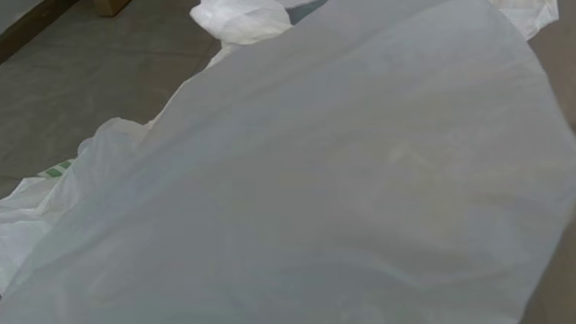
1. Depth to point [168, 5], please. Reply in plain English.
From the lens, point [168, 5] is about 184.8 cm away.
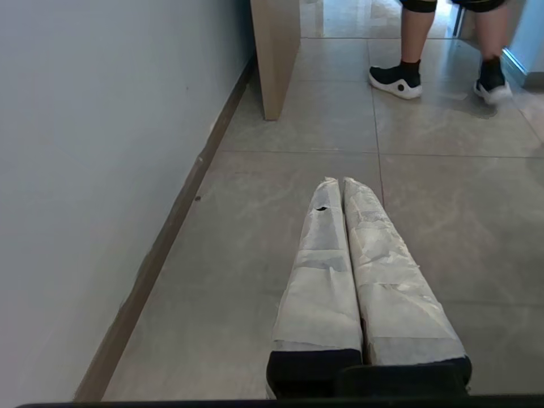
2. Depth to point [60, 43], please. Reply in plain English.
From the lens, point [60, 43] is about 65.0 cm away.
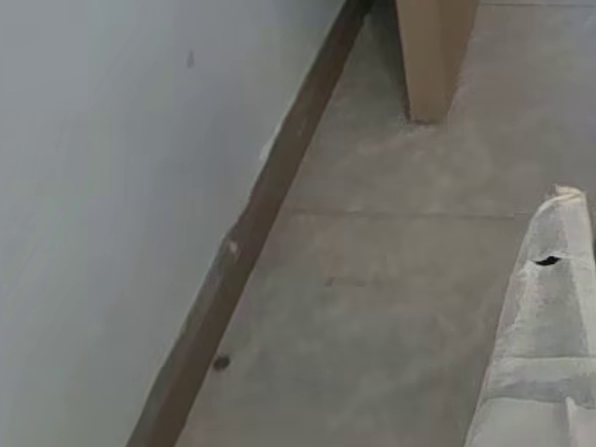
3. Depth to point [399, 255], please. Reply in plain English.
From the lens, point [399, 255] is about 113.2 cm away.
